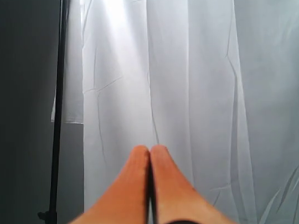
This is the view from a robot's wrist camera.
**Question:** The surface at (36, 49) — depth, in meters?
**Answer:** 0.855 meters.

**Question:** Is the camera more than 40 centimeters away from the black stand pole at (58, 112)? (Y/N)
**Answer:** Y.

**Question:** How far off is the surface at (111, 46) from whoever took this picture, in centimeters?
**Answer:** 74.4 centimeters.

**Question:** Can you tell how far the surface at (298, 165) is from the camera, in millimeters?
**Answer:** 699 millimeters.

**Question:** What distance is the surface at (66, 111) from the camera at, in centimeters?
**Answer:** 80.1 centimeters.

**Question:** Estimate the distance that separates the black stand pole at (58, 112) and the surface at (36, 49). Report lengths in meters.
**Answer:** 0.239 meters.

